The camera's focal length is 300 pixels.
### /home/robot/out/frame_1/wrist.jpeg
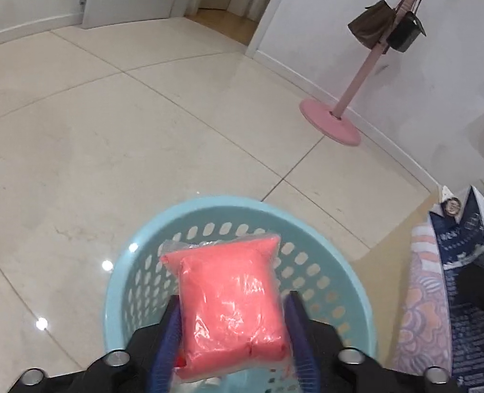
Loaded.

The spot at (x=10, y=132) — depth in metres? 0.667 metres.
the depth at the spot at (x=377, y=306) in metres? 0.355 metres.
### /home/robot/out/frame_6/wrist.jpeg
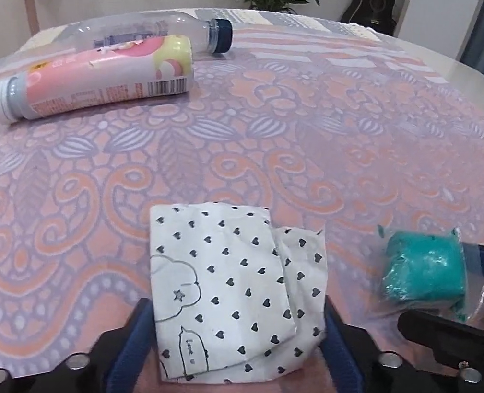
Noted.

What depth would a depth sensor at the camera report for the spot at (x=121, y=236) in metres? 0.136 metres.
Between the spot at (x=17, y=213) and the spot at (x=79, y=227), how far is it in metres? 0.047 metres.
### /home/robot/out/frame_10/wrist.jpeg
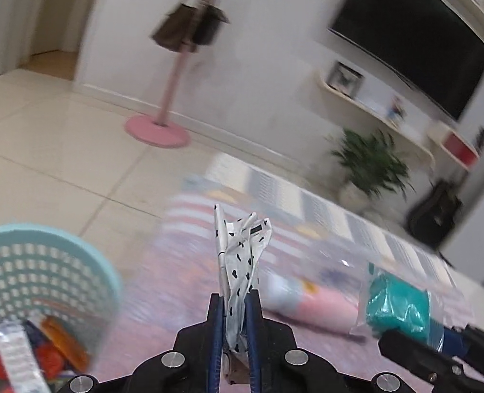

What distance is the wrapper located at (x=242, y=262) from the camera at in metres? 0.109 metres.
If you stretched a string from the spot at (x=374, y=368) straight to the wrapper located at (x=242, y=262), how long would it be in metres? 0.315 metres.
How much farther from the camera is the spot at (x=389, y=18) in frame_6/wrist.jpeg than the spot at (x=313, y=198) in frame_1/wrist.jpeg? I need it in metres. 0.642 metres.
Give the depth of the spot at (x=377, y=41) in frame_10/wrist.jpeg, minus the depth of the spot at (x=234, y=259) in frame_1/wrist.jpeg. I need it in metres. 1.275 metres.
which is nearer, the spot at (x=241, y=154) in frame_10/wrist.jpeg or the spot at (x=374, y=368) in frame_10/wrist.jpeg The spot at (x=374, y=368) in frame_10/wrist.jpeg.
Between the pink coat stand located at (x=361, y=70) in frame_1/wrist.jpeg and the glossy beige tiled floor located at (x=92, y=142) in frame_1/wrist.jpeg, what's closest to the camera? The glossy beige tiled floor.
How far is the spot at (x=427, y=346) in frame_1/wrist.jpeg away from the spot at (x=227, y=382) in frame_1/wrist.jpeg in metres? 0.321 metres.
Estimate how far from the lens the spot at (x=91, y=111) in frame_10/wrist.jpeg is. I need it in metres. 1.507 metres.
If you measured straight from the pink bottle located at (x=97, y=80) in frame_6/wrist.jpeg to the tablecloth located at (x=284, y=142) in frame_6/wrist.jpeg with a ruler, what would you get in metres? 0.144 metres.
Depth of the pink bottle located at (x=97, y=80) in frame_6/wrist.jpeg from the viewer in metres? 0.186 metres.
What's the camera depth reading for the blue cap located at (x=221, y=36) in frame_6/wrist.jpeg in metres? 0.272 metres.
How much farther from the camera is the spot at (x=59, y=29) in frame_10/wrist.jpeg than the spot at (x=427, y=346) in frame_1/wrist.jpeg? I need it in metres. 2.112 metres.
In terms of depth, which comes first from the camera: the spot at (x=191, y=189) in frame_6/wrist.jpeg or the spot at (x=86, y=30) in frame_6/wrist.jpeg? The spot at (x=191, y=189) in frame_6/wrist.jpeg.
